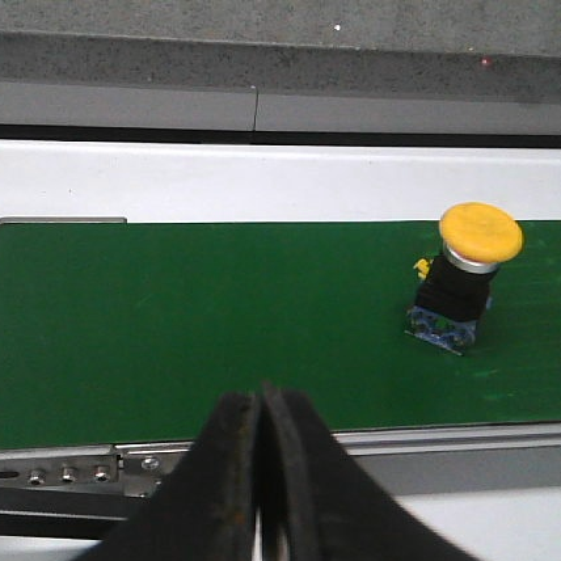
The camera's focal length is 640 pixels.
How much more forward travel do the fingers need to be level with the yellow button at (479, 230), in millimetres?
Answer:
202 mm
need to line the fingers up with the yellow button at (479, 230), which way, left or right?
Answer:
Right
